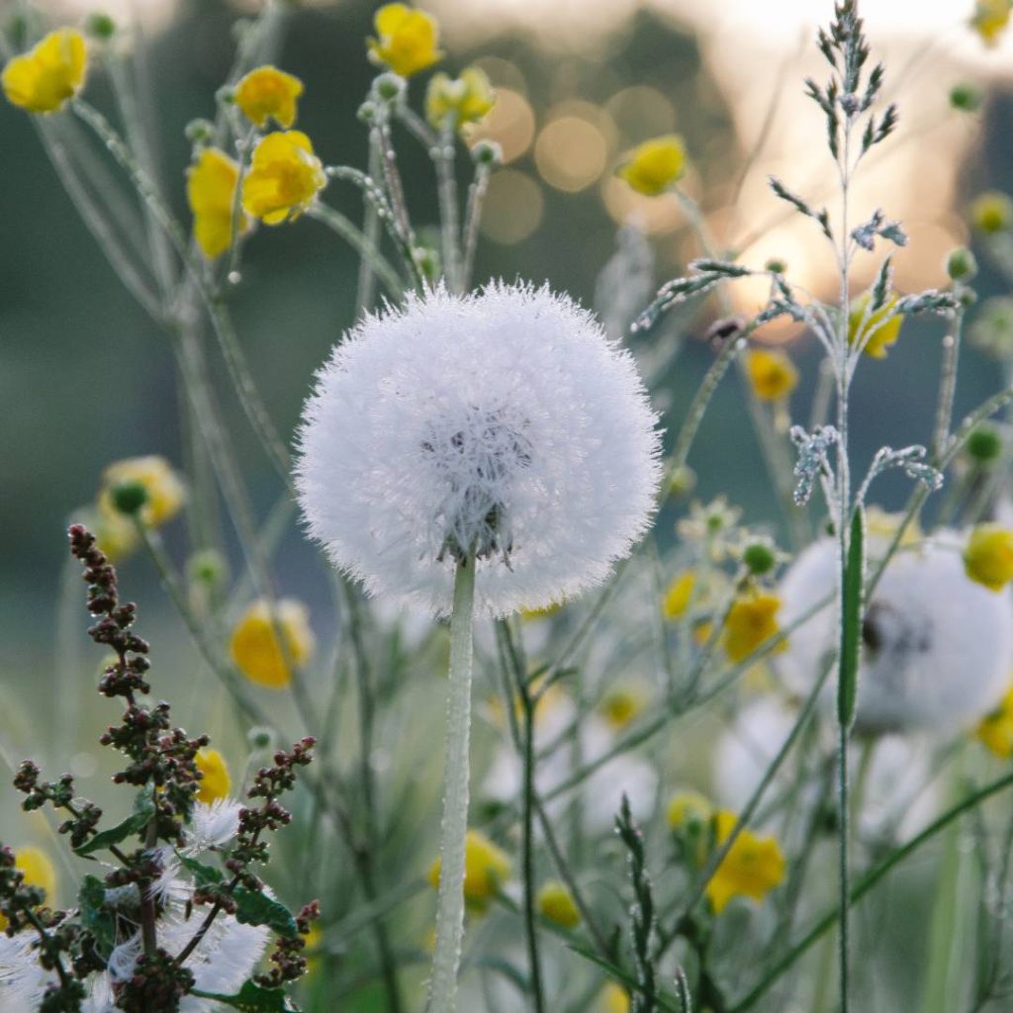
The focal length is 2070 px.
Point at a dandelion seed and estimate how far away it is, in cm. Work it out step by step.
Position in the image: (479, 452)
Endpoints: (300, 461), (656, 439)
Size in the image = sqrt((656 - 300)^2 + (461 - 439)^2) = 357 px
Physical size: about 4.8 cm
Distance from the camera = focal length * physical size / size in the image = 2070 * 4.8 / 357 = 27.8 cm
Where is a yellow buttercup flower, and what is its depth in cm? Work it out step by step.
Position in the image: (214, 201)
Endpoints: (212, 148), (214, 258)
Size in the image = sqrt((214 - 212)^2 + (258 - 148)^2) = 110 px
Physical size: about 1.9 cm
Distance from the camera = focal length * physical size / size in the image = 2070 * 1.9 / 110 = 35.8 cm
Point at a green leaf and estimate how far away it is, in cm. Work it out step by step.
Position in the image: (851, 621)
Endpoints: (845, 726), (859, 504)
Size in the image = sqrt((859 - 845)^2 + (726 - 504)^2) = 222 px
Physical size: about 2.9 cm
Distance from the camera = focal length * physical size / size in the image = 2070 * 2.9 / 222 = 27.0 cm
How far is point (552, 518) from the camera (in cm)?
27.8
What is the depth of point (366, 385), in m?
0.28
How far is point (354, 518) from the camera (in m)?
0.28
